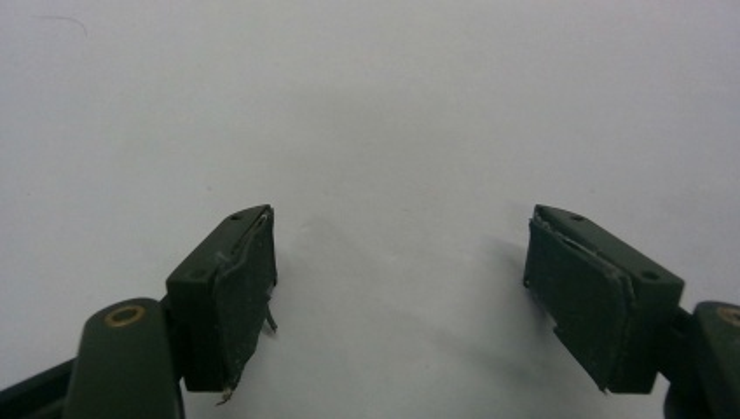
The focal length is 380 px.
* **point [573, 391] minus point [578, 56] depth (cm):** -5.8
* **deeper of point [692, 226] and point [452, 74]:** point [452, 74]
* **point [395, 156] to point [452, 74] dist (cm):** 4.7
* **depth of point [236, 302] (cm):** 7.0
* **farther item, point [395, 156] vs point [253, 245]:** point [395, 156]
